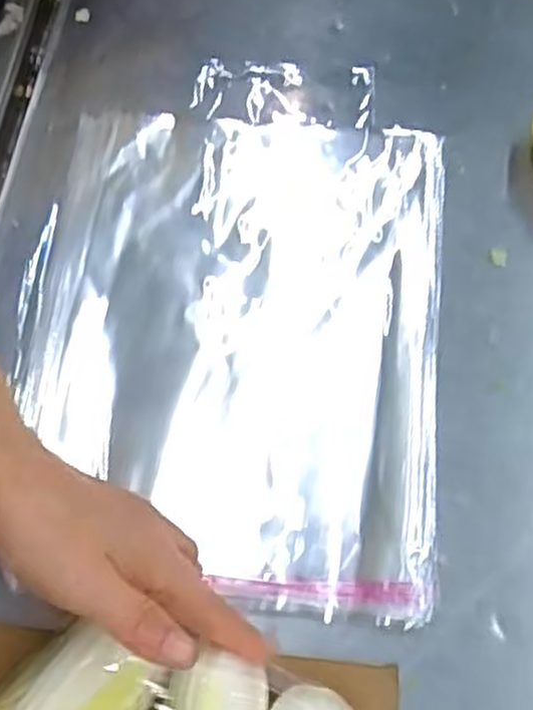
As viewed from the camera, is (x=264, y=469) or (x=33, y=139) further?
(x=33, y=139)

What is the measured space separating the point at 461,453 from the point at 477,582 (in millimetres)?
68

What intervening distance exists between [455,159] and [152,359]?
23.4 centimetres

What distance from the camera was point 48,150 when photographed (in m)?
0.52

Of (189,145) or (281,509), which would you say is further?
(189,145)

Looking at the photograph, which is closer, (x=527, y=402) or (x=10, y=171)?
(x=527, y=402)

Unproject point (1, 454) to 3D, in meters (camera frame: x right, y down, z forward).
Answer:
(-0.102, 0.038, 0.304)

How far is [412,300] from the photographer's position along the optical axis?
471 millimetres

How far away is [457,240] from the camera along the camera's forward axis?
0.49 meters

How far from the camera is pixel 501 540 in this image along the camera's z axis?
42.2cm

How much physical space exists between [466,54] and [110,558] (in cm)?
42.7

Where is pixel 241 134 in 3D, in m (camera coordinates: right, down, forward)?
(-0.017, -0.145, 0.514)

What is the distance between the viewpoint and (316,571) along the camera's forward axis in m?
0.42

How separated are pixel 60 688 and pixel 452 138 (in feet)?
1.30

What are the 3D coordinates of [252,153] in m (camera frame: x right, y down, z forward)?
(-0.009, -0.132, 0.515)

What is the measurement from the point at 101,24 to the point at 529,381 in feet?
1.28

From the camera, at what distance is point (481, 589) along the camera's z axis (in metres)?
0.41

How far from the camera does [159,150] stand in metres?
0.51

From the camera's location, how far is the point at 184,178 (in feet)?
1.65

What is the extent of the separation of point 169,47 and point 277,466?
1.035 ft

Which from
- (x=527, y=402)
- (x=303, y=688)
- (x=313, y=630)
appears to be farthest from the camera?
(x=527, y=402)

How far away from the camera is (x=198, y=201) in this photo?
1.631 ft

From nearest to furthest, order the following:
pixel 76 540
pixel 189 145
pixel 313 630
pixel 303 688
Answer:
pixel 76 540 < pixel 303 688 < pixel 313 630 < pixel 189 145
